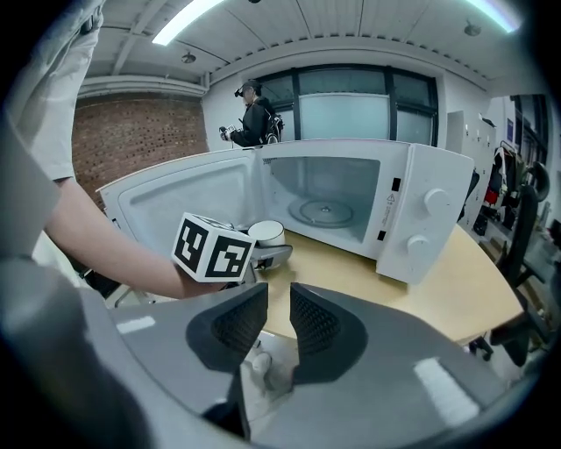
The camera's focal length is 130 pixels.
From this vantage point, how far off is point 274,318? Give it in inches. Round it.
8 inches
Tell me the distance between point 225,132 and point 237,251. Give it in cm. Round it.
152 centimetres
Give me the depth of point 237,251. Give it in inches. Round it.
6 inches
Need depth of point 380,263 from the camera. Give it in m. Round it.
0.22 metres
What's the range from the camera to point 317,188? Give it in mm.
559 millimetres
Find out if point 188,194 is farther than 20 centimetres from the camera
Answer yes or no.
yes
